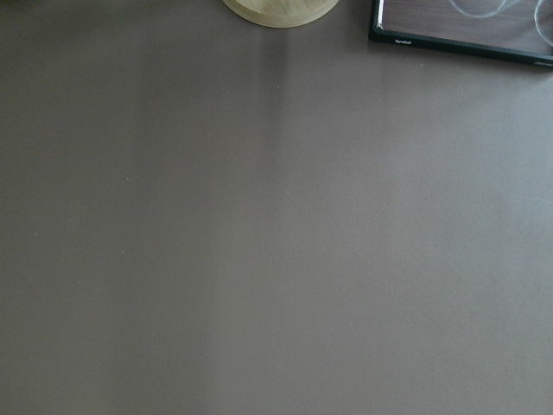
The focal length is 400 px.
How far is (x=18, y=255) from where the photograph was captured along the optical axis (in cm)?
37.2

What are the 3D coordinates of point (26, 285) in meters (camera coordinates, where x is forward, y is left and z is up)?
(0.371, 0.234, -0.074)

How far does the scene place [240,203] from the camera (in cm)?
38.4

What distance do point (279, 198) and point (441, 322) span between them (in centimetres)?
19.7

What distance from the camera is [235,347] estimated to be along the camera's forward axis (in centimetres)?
37.8

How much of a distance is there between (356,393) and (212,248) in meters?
0.20

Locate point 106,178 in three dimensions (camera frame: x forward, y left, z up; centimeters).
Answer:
(37.9, 16.2, 2.6)

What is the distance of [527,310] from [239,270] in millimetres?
285

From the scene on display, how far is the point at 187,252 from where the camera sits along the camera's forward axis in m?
0.38

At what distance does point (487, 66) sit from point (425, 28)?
7.5 centimetres

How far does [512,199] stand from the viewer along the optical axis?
39.7 cm

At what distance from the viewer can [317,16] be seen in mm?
392

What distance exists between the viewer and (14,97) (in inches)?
14.93

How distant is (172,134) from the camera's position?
384 millimetres

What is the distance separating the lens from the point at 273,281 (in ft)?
1.25

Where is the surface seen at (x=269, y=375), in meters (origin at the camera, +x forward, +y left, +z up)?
(0.378, 0.008, -0.160)

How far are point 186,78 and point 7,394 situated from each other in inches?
13.36

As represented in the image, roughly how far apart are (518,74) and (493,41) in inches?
1.68
